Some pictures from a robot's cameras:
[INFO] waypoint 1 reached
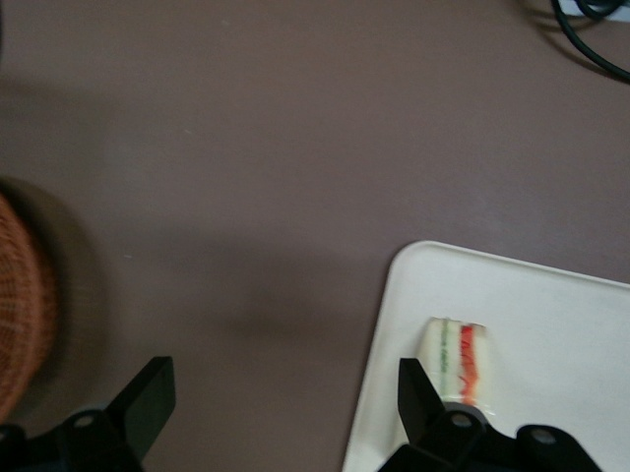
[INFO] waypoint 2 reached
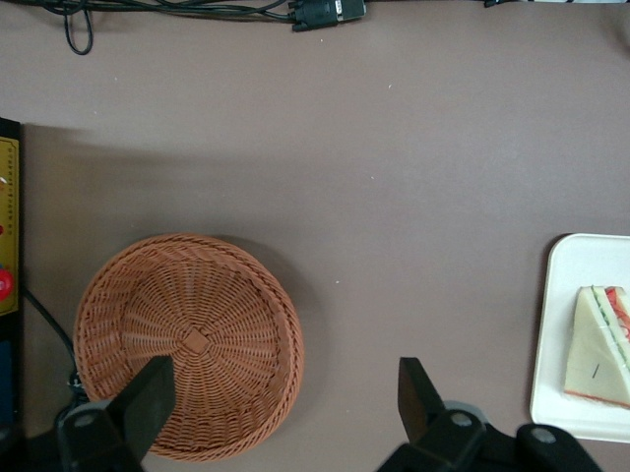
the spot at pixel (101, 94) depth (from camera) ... 19.5 inches
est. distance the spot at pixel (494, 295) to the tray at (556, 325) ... 3.4 inches
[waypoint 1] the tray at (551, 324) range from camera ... 13.3 inches
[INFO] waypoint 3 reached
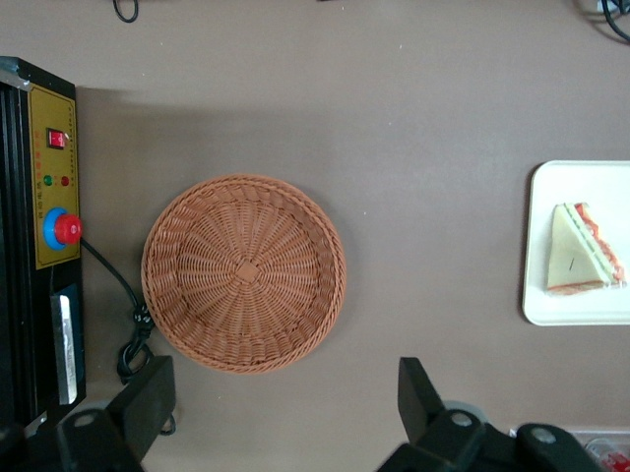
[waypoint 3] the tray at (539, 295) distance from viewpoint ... 24.4 inches
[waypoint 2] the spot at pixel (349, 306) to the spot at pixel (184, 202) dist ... 10.1 inches
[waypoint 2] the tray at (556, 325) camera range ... 19.1 inches
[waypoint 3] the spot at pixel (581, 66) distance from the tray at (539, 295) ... 14.2 inches
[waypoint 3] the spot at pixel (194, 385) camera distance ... 24.4 inches
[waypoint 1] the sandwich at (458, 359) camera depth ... 12.5 inches
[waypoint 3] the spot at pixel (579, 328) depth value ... 24.9 inches
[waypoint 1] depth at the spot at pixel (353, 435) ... 14.0 inches
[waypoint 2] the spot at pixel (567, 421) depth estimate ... 19.5 inches
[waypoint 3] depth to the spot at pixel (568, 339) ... 25.0 inches
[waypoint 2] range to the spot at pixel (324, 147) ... 19.1 inches
